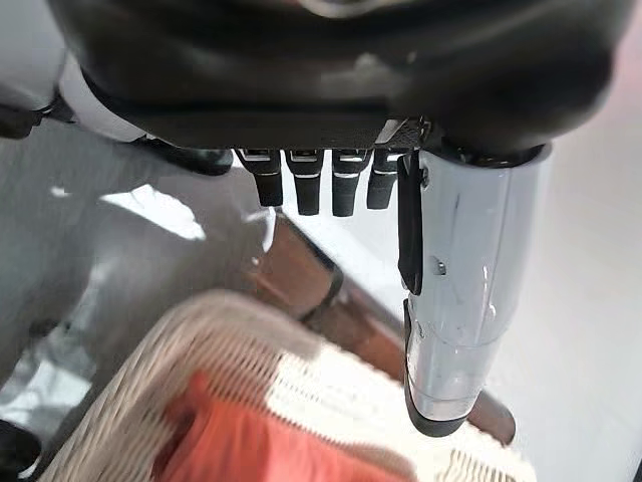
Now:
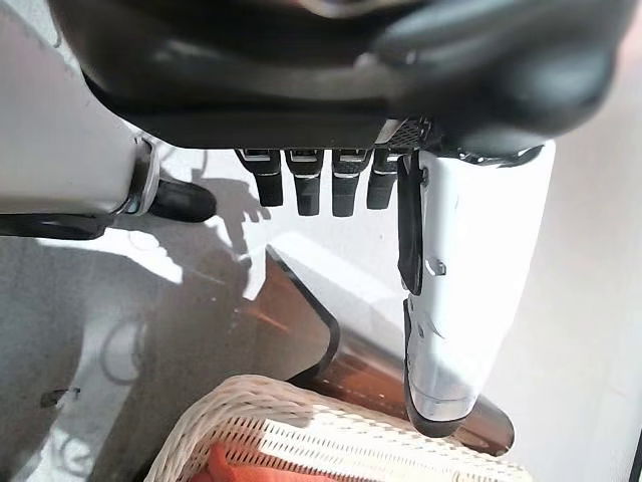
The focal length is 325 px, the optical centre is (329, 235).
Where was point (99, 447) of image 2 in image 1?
[83, 388]
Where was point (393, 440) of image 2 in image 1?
[393, 396]
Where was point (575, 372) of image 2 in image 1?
[578, 392]
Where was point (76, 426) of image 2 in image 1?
[63, 362]
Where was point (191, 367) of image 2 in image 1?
hidden
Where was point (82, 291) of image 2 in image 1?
[86, 226]
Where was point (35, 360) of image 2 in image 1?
[30, 289]
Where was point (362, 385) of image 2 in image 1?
[364, 337]
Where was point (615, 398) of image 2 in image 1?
[616, 425]
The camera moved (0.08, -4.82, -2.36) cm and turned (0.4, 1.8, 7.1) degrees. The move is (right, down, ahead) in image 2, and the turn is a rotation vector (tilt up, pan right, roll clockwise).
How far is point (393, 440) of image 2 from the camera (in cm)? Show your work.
Same point in image 1: (393, 396)
Lens distortion: small
Without the rotation = (393, 396) rotated by (-0.4, -1.8, -7.1) degrees = (402, 389)
Disparity in y = 389 − 440 = -51 px
Pixels from centre = 389 − 235 = 154 px
Depth = (focal length × move down − pixels from centre × move ahead) / disparity = (325 × (-4.82) − 154 × (-2.36)) / (-51) = (-1566.5 − (-363.44)) / (-51) = -1203.06 / (-51) = 23.6 cm
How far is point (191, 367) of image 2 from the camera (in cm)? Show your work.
Same point in image 1: hidden, so can't triangulate
Depth by eye ≈ 54.4 cm
